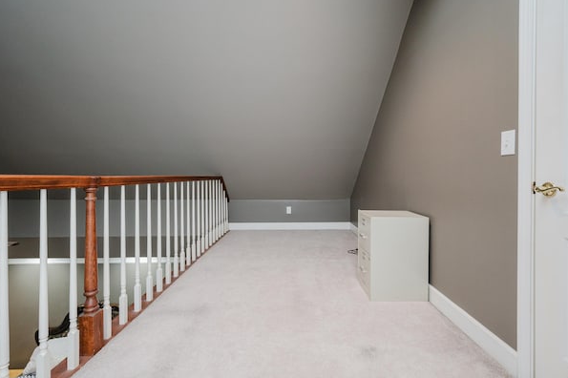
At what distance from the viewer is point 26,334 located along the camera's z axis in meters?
4.07

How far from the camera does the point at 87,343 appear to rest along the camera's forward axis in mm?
1323

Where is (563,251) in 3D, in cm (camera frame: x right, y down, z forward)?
(99, 22, 102)

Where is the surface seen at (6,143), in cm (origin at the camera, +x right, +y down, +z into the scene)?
(-368, -60, 380)

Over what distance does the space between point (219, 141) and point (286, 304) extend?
7.94 ft

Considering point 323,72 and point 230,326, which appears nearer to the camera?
point 230,326

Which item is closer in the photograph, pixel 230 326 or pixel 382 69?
pixel 230 326

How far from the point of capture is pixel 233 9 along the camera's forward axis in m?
2.50

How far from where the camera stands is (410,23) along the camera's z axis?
240 centimetres

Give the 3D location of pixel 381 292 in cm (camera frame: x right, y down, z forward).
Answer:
(64, 68, 191)

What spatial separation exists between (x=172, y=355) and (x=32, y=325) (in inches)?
169

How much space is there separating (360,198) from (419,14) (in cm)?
241

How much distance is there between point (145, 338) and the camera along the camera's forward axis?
4.83ft

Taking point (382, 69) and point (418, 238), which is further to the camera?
point (382, 69)

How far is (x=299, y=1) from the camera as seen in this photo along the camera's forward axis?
2.44 meters

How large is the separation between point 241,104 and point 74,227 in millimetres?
2328

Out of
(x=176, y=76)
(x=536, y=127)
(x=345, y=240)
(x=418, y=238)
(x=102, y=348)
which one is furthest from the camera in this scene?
(x=345, y=240)

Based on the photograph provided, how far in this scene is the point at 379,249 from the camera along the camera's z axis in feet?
6.24

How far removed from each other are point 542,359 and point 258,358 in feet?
3.68

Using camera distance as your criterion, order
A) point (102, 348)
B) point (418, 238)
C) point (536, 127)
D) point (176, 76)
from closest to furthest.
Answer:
point (536, 127), point (102, 348), point (418, 238), point (176, 76)

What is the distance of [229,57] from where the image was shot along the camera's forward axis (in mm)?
2842

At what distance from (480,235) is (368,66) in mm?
2034

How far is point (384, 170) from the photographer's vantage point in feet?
9.78
